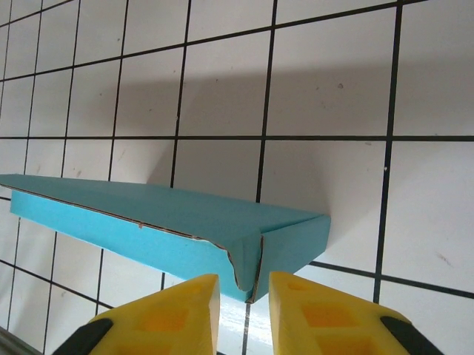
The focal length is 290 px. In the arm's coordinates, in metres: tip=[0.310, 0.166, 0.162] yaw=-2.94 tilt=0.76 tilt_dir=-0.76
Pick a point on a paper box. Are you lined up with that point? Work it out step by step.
Paper box: pixel (189, 234)
Spot straight below the gripper: (335, 246)
Error right in the picture ≈ -0.027 m
Error up in the picture ≈ 0.017 m
Picture right, in the arm's axes = (cos(yaw), sin(yaw)) = (cos(-2.94), sin(-2.94)) = (-0.980, -0.200)
Picture up, in the arm's axes = (-sin(yaw), cos(yaw)) = (0.200, -0.980)
Move = error right * picture right + error up * picture up = -0.027 * (-0.980, -0.200) + 0.017 * (0.200, -0.980) = (0.030, -0.011) m
Target = tip + move = (0.310, 0.166) + (0.030, -0.011) = (0.340, 0.155) m
Length of the move = sqrt(0.030^2 + (-0.011)^2) = 0.032 m
Lined up (within 0.02 m)? 0.032 >= 0.02, so no
